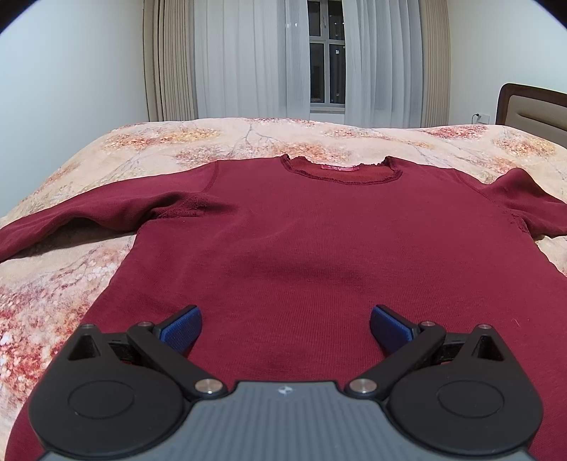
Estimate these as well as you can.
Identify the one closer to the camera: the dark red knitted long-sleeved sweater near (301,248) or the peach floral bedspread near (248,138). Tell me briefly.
The dark red knitted long-sleeved sweater, by the look of it.
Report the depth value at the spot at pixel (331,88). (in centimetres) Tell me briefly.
Around 285.6 centimeters.
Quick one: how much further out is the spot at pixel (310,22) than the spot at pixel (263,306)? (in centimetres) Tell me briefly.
Depth difference is 224.9 centimeters.
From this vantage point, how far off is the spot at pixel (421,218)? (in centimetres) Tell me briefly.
The camera is 22.5 centimeters from the spot at pixel (421,218).
